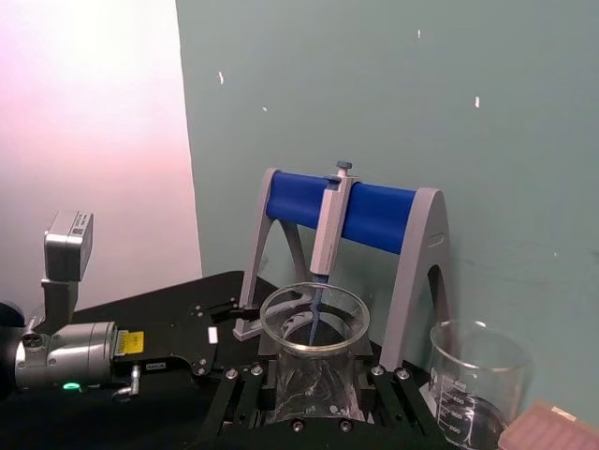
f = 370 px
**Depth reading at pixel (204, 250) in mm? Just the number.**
1076

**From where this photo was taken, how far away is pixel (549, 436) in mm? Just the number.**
341

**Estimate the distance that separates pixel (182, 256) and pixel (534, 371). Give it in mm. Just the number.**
893

